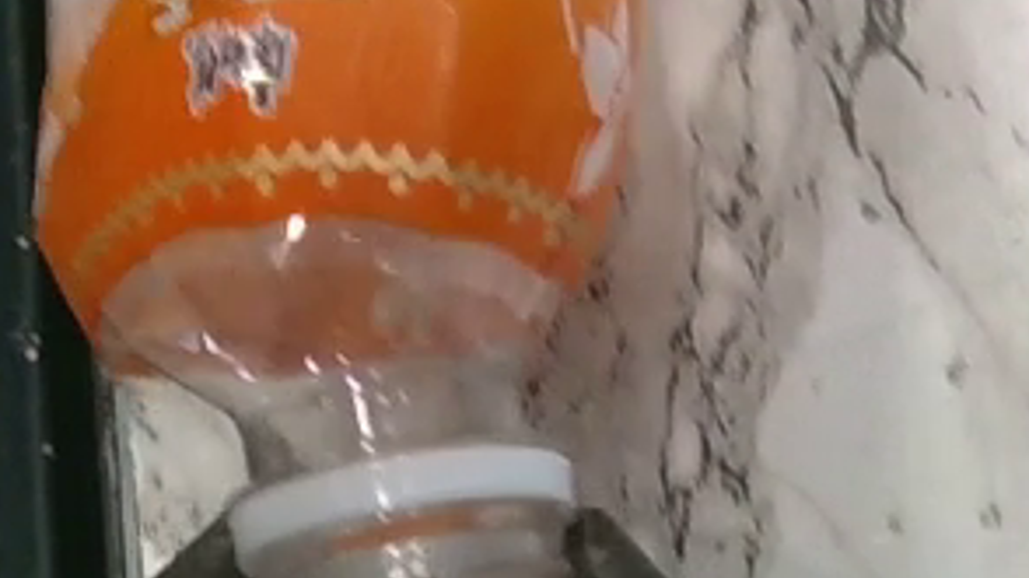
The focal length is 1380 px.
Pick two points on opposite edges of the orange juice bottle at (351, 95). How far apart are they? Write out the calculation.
Physical size ≈ 5.4 cm
Opposite edges: (51, 84), (625, 105)
Size in the image = √((625 - 51)² + (105 - 84)²) = 574 px
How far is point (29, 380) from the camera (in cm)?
18.1
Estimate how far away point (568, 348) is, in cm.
15.6
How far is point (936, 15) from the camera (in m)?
0.14
